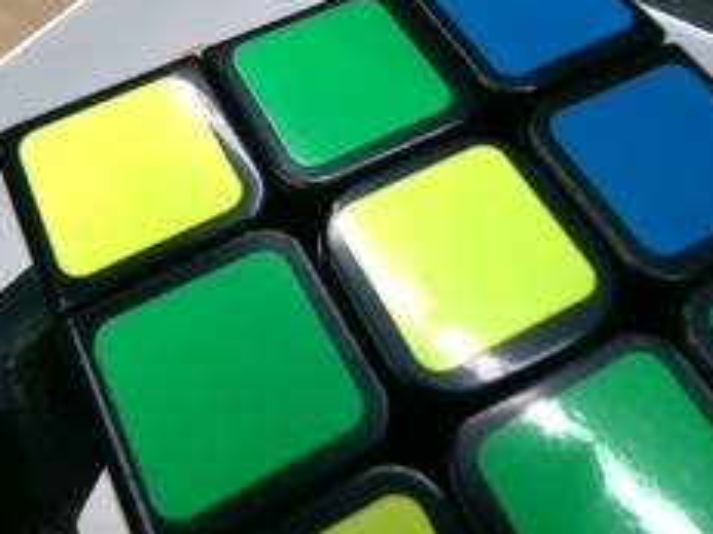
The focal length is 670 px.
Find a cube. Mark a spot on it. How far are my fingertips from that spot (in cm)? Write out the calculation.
Where the fingertips would meet: pixel (403, 292), depth ≈ 11.2 cm
Cube: pixel (470, 288), depth ≈ 6.6 cm
Ahead = object depth − fingertip depth = 6.6 − 11.2 = -4.6 cm
Right of the fingertips ≈ 0.3 cm
Down from the fingertips ≈ -0.4 cm
Straight-line distance = √(ahead² + right² + down²) = √((-4.6)² + 0.3² + (-0.4)²) = 4.6 cm
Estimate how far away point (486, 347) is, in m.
0.063
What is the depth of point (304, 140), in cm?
7.5
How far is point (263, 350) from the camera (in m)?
0.064
